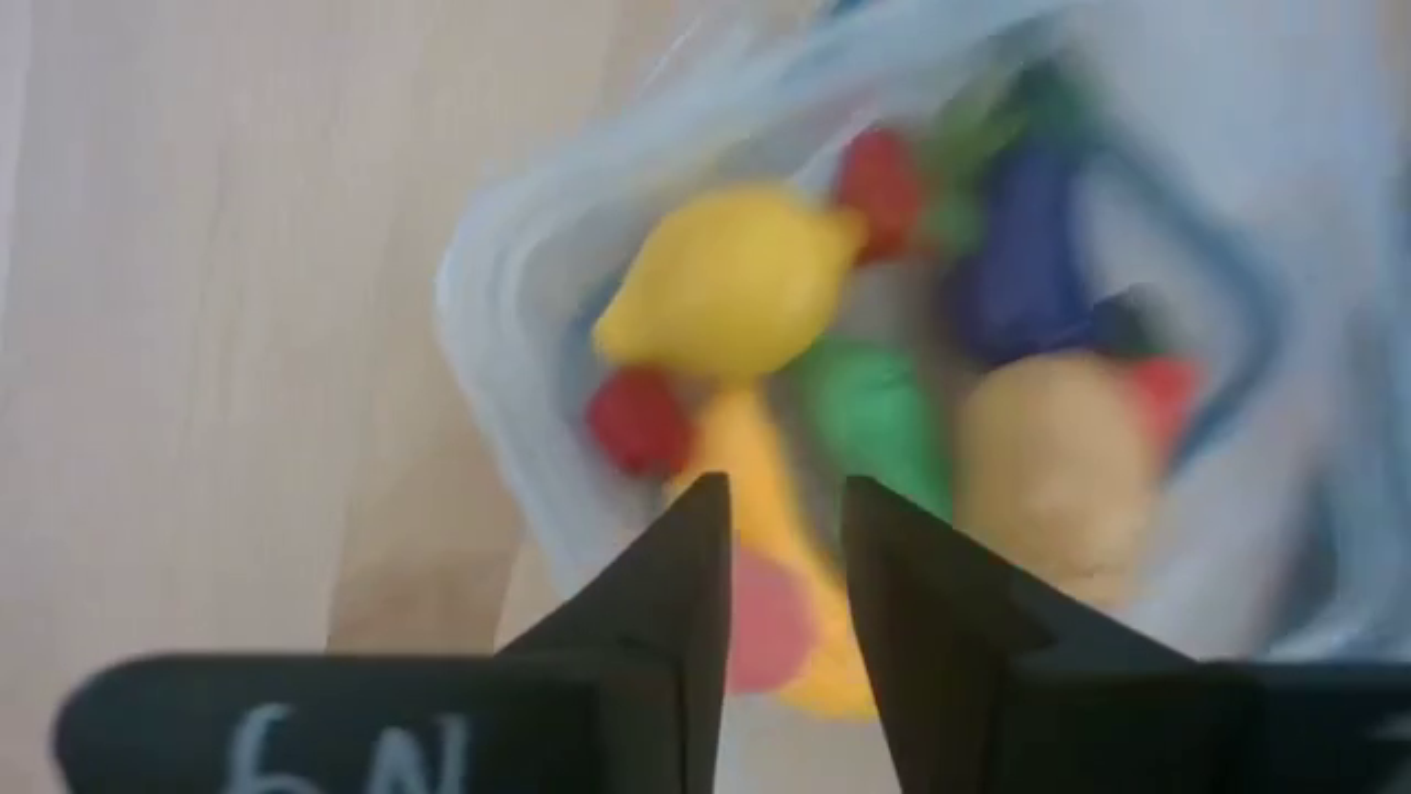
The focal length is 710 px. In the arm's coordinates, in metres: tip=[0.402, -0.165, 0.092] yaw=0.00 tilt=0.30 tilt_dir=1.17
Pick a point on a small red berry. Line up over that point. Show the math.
Small red berry: at (640, 420)
Spot straight below the gripper: (718, 449)
Gap right in the image ≈ -0.018 m
Gap up in the image ≈ 0.007 m
Image right, in the arm's axes = (cos(yaw), sin(yaw)) = (cos(0.00), sin(0.00)) = (1.000, 0.000)
Image up, in the arm's axes = (-sin(yaw), cos(yaw)) = (0.000, 1.000)
Move = gap right · image right + gap up · image up = -0.018 · (1.000, 0.000) + 0.007 · (0.000, 1.000) = (-0.018, 0.007) m
New position = tip + move = (0.402, -0.165) + (-0.018, 0.007) = (0.384, -0.158) m
Length of the move = √((-0.018)² + 0.007²) = 0.019 m
Lined up to begin with (within 0.02 m)? 0.019 < 0.02, so yes
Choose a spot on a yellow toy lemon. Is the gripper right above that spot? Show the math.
Yellow toy lemon: at (728, 281)
Spot straight below the gripper: (718, 449)
Gap right in the image ≈ 0.001 m
Gap up in the image ≈ 0.038 m
Image right, in the arm's axes = (cos(yaw), sin(yaw)) = (cos(0.00), sin(0.00)) = (1.000, 0.000)
Image up, in the arm's axes = (-sin(yaw), cos(yaw)) = (0.000, 1.000)
Move = gap right · image right + gap up · image up = 0.001 · (1.000, 0.000) + 0.038 · (0.000, 1.000) = (0.001, 0.038) m
New position = tip + move = (0.402, -0.165) + (0.001, 0.038) = (0.403, -0.127) m
Length of the move = √(0.001² + 0.038²) = 0.038 m
Lined up (within 0.02 m)? 0.038 ≥ 0.02, so no
